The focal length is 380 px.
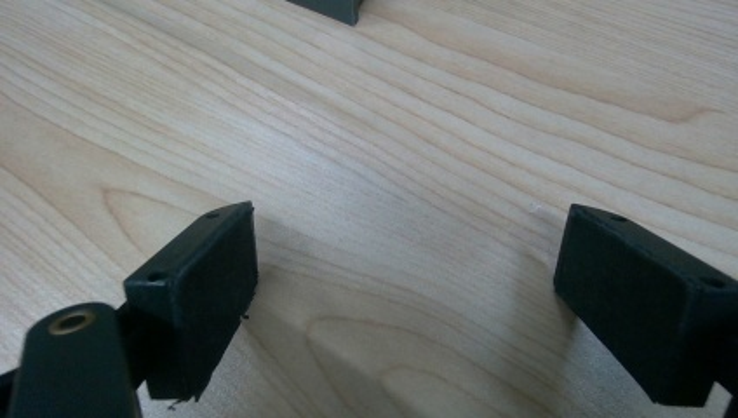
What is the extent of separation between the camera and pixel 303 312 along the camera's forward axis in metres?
0.098

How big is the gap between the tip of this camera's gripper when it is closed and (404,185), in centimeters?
1.4

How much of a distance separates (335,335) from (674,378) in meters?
0.068

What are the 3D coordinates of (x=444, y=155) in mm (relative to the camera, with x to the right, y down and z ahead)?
(24, -17, 120)

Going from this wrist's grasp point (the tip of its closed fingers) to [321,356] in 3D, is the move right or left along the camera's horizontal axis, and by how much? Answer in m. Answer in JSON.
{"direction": "left", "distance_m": 0.020}

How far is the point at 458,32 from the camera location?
14.8 cm

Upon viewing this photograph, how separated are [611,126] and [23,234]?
0.185 meters

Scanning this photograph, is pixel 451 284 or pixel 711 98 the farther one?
pixel 711 98

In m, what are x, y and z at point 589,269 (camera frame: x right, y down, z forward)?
(0.046, 0.013, 0.079)

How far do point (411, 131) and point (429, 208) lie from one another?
29 millimetres

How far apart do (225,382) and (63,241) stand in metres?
0.064

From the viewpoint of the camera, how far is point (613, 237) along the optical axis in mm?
72

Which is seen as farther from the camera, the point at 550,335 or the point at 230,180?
the point at 230,180

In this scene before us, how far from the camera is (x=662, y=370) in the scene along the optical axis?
62mm

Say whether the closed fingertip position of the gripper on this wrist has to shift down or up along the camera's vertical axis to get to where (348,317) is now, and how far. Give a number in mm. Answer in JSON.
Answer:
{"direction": "down", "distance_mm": 22}

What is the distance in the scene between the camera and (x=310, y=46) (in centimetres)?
14.4

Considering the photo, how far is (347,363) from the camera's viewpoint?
0.092 m

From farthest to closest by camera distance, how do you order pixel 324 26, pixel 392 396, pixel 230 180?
pixel 324 26 → pixel 230 180 → pixel 392 396

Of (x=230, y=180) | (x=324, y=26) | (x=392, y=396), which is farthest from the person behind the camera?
(x=324, y=26)

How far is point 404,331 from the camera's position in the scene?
0.096 m

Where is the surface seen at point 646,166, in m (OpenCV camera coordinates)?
(0.088, -0.013, 0.118)

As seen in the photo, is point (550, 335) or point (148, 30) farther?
point (148, 30)

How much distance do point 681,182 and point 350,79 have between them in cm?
11.1

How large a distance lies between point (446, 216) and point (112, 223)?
0.321 feet

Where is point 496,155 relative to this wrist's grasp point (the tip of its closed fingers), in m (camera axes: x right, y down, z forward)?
(0.032, -0.023, 0.008)

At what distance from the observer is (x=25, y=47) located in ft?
0.477

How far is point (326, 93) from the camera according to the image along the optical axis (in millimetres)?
133
